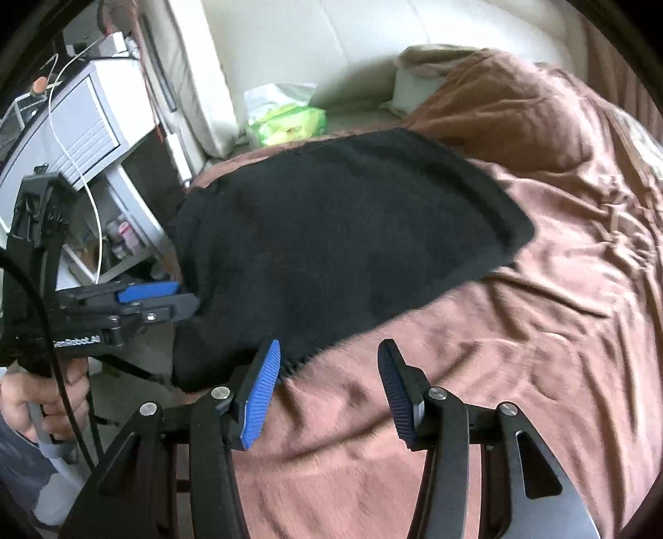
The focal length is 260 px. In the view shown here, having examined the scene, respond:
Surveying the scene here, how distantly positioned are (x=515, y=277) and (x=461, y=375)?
0.11m

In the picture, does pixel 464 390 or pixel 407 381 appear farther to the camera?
pixel 464 390

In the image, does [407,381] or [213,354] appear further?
[213,354]

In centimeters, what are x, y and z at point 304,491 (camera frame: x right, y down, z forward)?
(-1.7, 14.5, 13.4)

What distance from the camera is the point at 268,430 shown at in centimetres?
16.4

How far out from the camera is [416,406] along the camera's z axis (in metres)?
0.07

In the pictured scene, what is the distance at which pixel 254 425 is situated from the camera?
7.3 cm

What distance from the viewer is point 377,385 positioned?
7.24 inches

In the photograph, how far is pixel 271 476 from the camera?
141 mm

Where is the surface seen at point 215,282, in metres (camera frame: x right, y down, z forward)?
(-0.092, 0.003, 0.198)

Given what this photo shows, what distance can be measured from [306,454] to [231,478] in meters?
0.13

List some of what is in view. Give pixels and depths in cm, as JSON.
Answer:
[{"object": "brown quilt", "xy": [517, 331], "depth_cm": 18.2}]

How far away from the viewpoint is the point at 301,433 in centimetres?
16.2

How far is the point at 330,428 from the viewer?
16.0 centimetres

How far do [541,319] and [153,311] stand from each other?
33.3 cm

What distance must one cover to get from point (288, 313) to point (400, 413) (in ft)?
0.38

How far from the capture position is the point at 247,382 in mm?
82

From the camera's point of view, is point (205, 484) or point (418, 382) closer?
point (205, 484)
